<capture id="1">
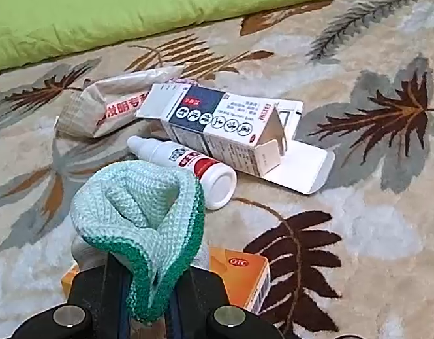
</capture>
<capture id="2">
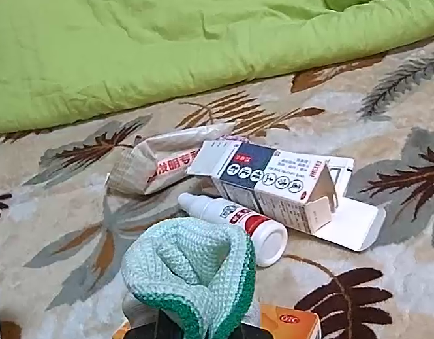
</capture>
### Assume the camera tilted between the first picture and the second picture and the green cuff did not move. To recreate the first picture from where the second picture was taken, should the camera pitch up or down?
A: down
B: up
A: down

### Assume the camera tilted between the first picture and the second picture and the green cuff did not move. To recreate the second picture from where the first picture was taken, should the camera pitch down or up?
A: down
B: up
B: up

